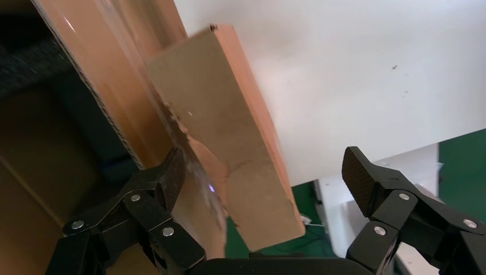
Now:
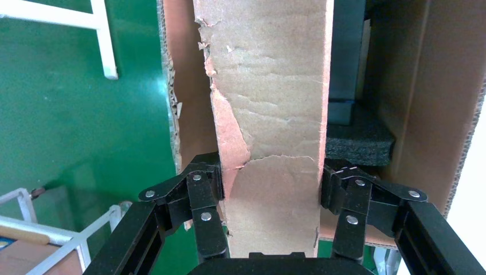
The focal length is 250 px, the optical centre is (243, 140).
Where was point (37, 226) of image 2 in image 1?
out of view
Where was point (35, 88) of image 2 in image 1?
out of view
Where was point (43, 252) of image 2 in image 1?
out of view
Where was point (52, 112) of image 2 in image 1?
out of view
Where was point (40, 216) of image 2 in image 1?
out of view
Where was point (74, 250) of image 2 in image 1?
out of view
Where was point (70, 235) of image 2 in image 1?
out of view
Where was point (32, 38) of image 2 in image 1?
out of view
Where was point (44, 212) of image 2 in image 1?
out of view
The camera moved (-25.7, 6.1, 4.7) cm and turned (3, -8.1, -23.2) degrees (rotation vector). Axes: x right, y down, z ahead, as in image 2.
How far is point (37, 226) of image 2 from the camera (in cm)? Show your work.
Match in image 1: out of view, so can't triangulate
Depth ≈ 121.4 cm
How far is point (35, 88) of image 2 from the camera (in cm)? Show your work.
Match in image 1: out of view, so can't triangulate
Depth ≈ 150.0 cm
